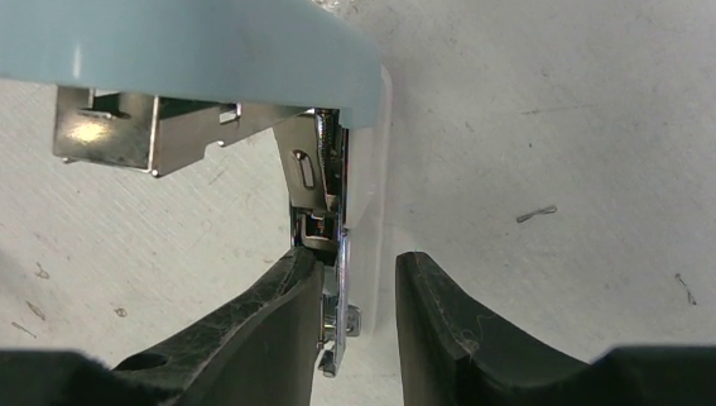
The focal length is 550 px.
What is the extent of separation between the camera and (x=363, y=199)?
163mm

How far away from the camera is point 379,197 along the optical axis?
17.9 centimetres

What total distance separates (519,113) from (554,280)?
0.06 m

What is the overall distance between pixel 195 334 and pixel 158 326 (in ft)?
0.52

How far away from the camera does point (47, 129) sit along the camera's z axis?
7.80 inches

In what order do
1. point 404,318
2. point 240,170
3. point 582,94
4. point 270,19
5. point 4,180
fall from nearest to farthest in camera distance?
point 270,19 → point 404,318 → point 582,94 → point 240,170 → point 4,180

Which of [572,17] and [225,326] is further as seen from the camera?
[572,17]

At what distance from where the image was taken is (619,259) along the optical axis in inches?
6.63

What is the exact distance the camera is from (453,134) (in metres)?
0.16

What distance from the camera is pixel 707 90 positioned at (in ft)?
0.46

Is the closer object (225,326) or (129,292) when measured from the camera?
(225,326)

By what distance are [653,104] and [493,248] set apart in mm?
63

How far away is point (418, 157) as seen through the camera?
169 millimetres

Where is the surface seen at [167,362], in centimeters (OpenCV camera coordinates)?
(-2.5, 2.1, 7.2)

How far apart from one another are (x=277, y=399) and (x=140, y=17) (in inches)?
2.31

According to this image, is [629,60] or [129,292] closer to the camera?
[629,60]

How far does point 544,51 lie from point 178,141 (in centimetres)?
11.3

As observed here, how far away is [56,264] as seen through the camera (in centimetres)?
22.9

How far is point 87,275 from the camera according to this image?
22.7cm

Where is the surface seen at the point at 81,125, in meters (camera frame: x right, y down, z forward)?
(-0.030, -0.008, 0.061)

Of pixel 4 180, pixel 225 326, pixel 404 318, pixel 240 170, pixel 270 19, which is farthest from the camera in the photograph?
pixel 4 180

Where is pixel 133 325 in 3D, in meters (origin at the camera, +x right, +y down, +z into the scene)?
(-0.095, 0.052, 0.234)

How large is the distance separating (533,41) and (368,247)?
3.33 inches
